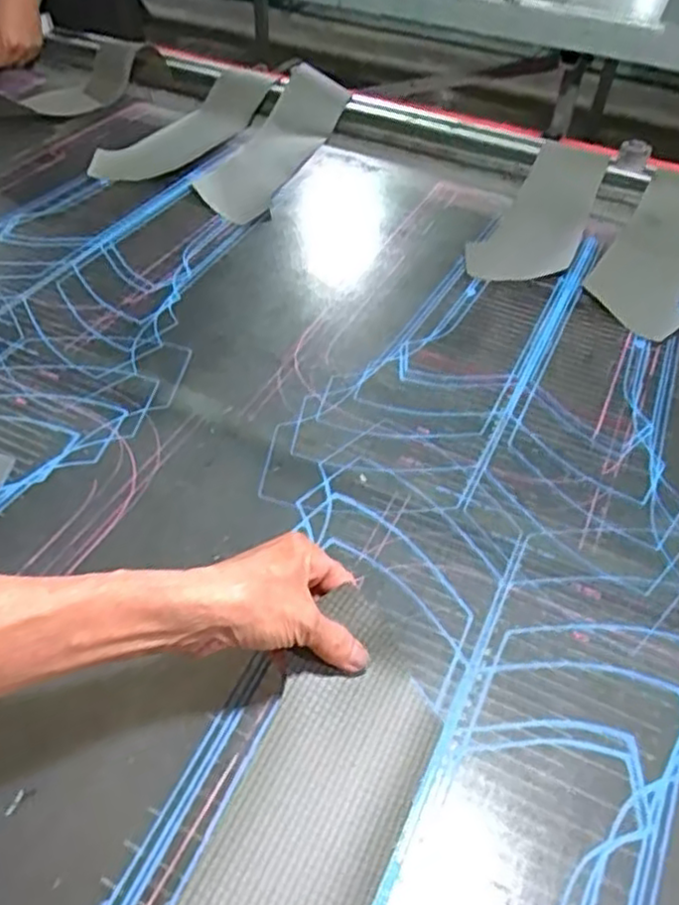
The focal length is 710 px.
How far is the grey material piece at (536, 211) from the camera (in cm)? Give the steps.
Endpoints: (594, 152), (495, 282)
True size ≈ 19.8 cm
Size in pixels = √((594 − 495)² + (282 − 152)²) = 163 px
Distance = focal length × true size / size in pixels = 710 × 19.8 / 163 = 86.2 cm
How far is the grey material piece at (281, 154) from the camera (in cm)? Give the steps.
Endpoints: (332, 80), (216, 213)
True size ≈ 23.3 cm
Size in pixels = √((332 − 216)² + (213 − 80)²) = 176 px
Distance = focal length × true size / size in pixels = 710 × 23.3 / 176 = 94.0 cm
